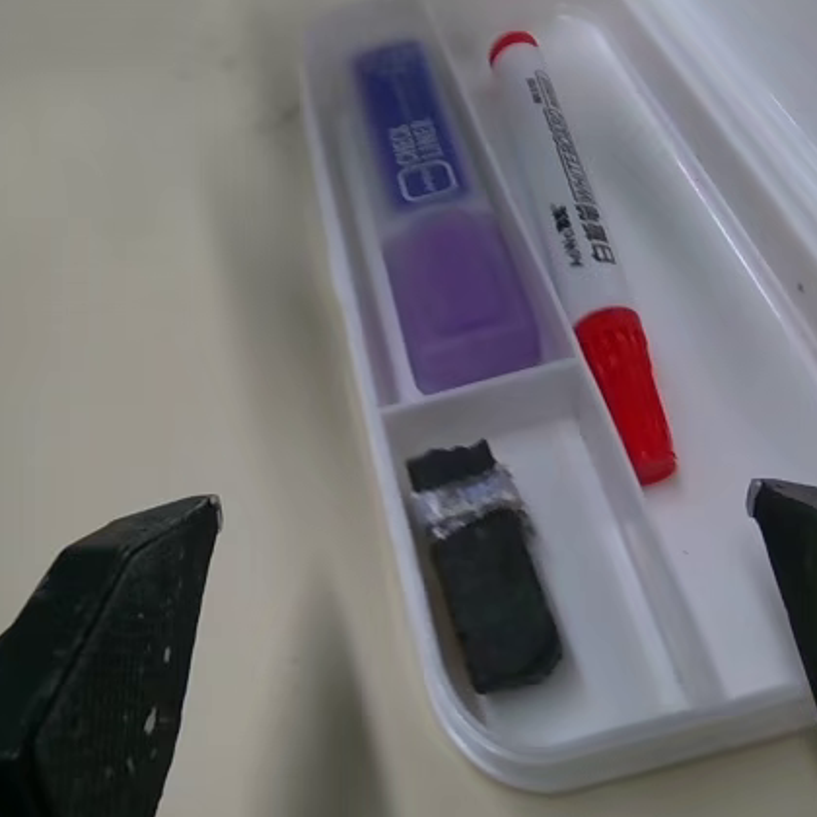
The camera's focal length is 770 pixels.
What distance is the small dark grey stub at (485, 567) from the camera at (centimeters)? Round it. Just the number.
13
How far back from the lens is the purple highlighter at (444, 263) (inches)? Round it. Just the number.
6
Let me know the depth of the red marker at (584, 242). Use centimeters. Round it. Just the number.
16
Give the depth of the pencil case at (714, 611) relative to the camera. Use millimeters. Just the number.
126
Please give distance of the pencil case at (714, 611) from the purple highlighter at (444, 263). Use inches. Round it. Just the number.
3
